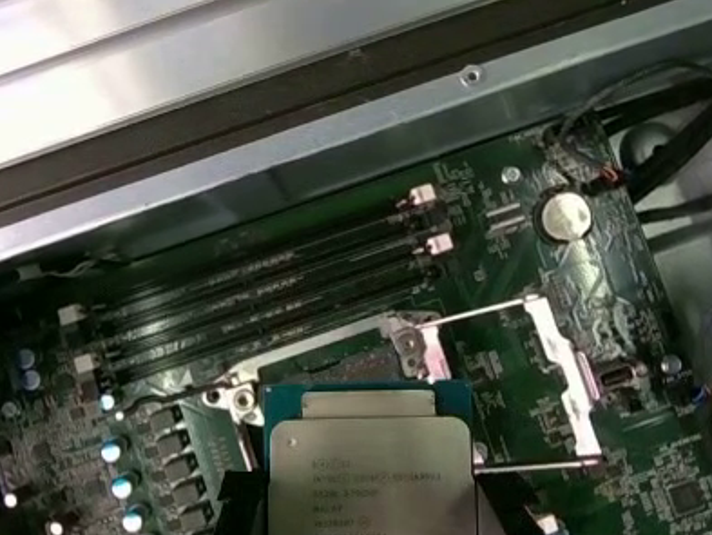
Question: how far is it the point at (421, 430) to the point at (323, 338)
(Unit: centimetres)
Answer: 14.8 centimetres.

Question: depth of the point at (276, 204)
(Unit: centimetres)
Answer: 27.5 centimetres.

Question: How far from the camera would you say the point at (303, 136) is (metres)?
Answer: 0.151 metres.

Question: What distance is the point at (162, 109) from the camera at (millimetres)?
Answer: 310 millimetres.

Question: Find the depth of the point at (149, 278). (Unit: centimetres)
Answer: 29.6 centimetres.

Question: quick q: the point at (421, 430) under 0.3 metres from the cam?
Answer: Yes.

